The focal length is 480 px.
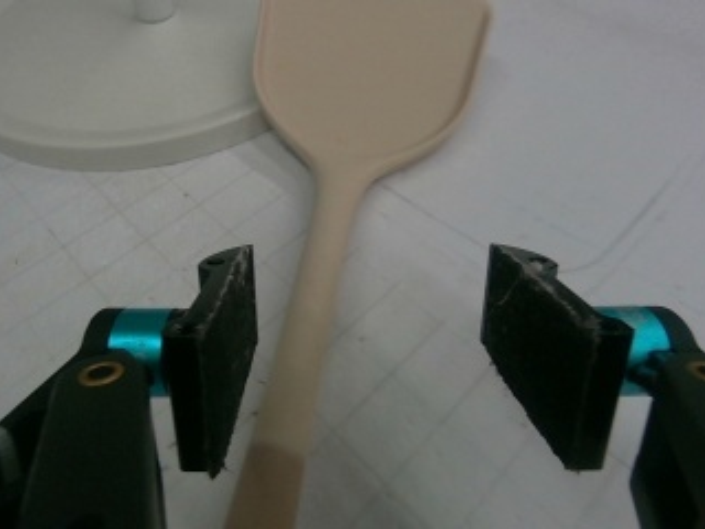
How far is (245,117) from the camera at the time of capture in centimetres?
19.7

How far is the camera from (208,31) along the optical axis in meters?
0.235

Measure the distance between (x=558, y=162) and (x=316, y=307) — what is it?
0.387 ft

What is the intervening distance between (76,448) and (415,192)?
0.154 meters

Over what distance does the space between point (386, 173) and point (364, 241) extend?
3.3 cm

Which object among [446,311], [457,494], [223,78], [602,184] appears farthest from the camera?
[223,78]

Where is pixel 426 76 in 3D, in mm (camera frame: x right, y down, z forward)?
(30, -78, 201)

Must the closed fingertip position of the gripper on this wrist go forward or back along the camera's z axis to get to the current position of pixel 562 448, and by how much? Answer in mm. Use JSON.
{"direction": "back", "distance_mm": 36}

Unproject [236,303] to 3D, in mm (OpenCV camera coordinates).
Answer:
(-22, 7, 90)

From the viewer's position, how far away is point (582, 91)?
0.734 feet

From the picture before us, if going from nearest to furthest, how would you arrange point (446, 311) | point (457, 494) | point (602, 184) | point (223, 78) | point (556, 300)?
point (556, 300), point (457, 494), point (446, 311), point (602, 184), point (223, 78)

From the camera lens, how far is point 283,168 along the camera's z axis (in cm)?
19.4

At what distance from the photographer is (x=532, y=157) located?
0.198 m

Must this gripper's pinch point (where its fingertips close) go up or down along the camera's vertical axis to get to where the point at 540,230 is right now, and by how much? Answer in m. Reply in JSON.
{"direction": "up", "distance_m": 0.019}

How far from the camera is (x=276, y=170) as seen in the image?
0.636 feet

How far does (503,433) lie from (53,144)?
0.645ft

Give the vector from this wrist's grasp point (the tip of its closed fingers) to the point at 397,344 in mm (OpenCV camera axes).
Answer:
(12, 19, 37)

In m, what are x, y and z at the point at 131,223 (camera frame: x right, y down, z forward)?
(-0.084, -0.016, 0.177)

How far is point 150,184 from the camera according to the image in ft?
0.621

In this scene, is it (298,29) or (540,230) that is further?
(298,29)

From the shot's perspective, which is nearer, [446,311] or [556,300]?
[556,300]

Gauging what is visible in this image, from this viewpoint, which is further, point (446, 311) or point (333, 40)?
point (333, 40)

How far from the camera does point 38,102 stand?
203mm

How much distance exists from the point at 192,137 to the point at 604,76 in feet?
0.624

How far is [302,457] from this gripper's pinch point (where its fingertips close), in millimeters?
51

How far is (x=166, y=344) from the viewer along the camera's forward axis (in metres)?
0.070

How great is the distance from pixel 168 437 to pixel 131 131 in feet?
0.422
